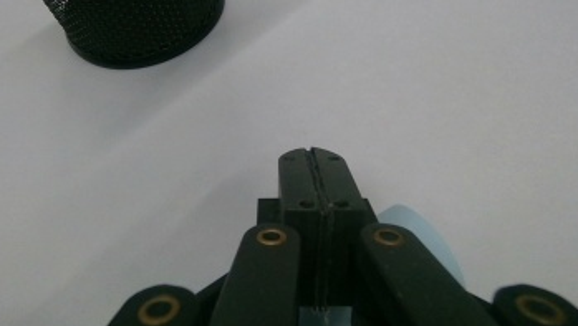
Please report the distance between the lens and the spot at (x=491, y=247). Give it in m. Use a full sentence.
The camera sees the spot at (x=491, y=247) at a depth of 0.118 metres.
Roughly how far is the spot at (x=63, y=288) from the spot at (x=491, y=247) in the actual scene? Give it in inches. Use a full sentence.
A string stretched from the spot at (x=63, y=288) to the spot at (x=491, y=247) would measure 5.5 inches.
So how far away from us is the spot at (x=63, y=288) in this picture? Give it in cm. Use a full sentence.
The range from the camera to the spot at (x=63, y=288) is 11.5 centimetres.
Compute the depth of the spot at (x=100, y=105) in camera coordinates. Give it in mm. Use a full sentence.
The camera is separated from the spot at (x=100, y=105) by 153 millimetres.
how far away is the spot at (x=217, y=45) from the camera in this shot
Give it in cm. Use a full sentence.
The z-distance from the camera to the spot at (x=217, y=45) is 16.8 centimetres.
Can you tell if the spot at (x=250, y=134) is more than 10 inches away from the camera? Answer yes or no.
No
